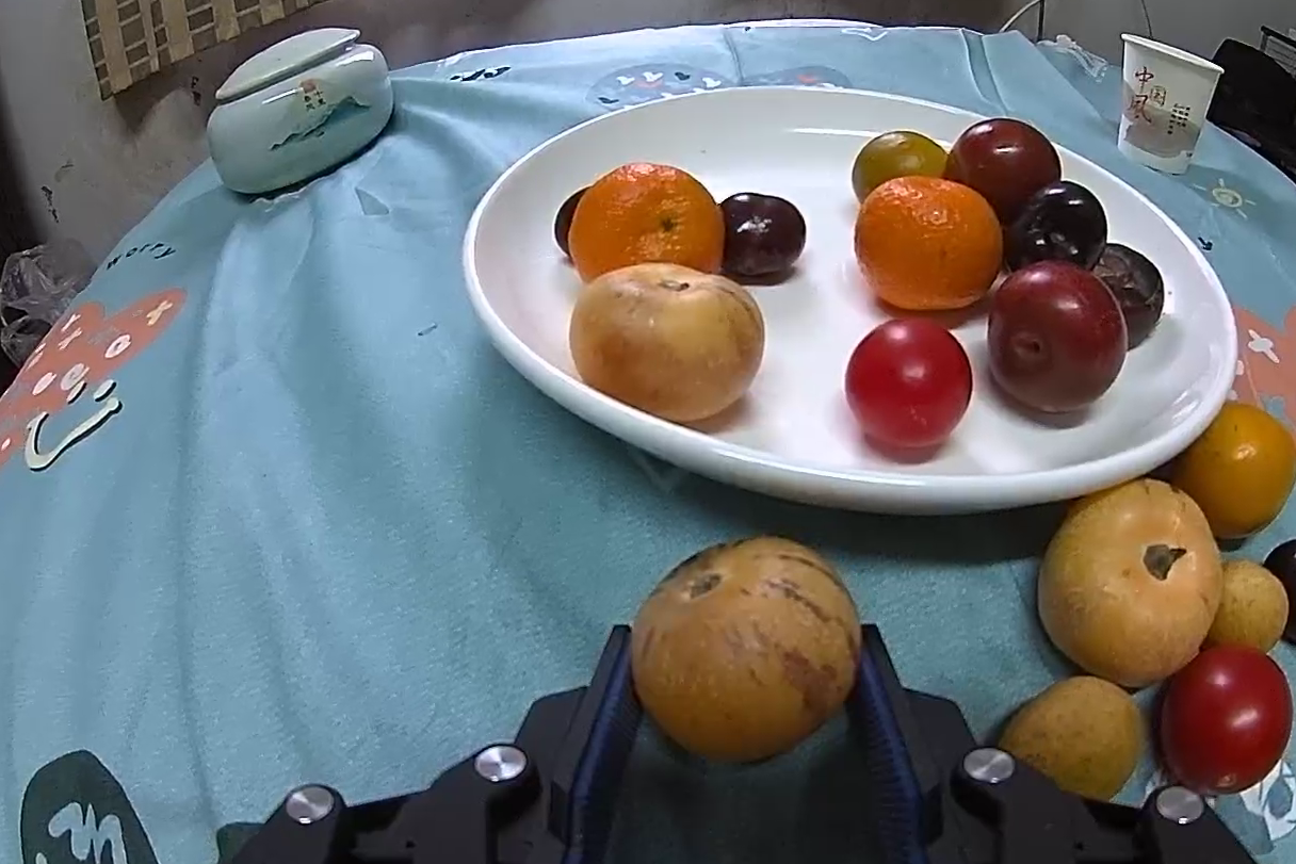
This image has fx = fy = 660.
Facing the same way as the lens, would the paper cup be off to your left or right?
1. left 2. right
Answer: 2
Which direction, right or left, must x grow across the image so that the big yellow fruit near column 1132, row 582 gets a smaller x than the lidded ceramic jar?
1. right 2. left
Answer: 2
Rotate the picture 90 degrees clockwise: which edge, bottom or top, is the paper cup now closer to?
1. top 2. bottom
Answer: 2
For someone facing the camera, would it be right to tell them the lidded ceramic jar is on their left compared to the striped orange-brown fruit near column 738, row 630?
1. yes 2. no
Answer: 2
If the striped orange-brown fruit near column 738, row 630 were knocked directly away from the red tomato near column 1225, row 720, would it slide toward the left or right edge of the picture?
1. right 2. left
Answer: 2
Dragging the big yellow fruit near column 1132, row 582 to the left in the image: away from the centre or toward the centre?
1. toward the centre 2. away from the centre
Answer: 1
